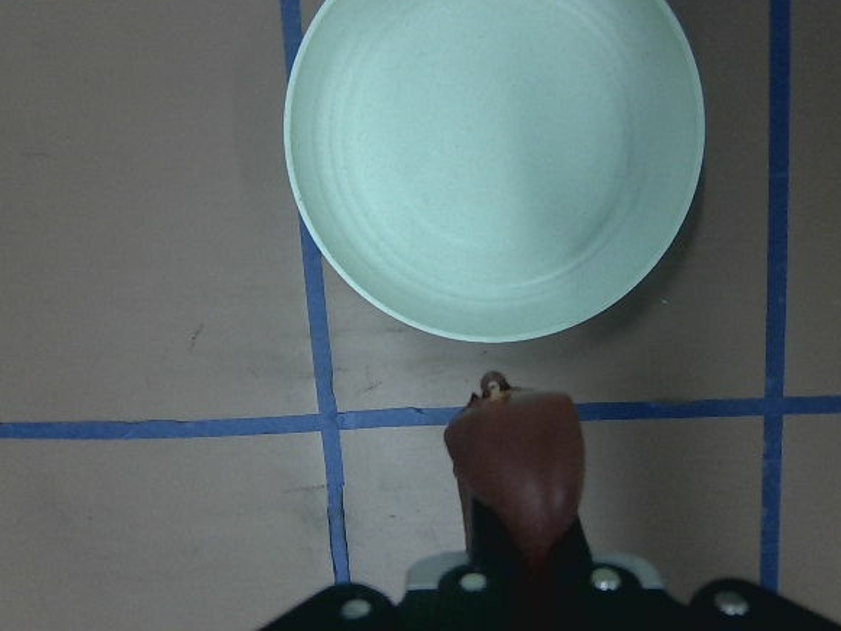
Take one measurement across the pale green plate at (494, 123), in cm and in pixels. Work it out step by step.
Real span ≈ 19.7 cm
Edges: (285, 138), (702, 138)
Span in the image = 702 - 285 = 417 px
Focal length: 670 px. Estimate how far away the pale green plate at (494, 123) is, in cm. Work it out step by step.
Distance from the camera = focal length * real span / span in the image = 670 * 19.7 / 417 = 31.7 cm
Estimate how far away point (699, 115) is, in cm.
30.9
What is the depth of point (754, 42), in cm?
32.6
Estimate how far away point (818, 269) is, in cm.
34.3
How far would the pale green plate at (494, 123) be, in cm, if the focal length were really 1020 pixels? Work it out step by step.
Distance from the camera = focal length * real span / span in the image = 1020 * 19.7 / 417 = 48.2 cm
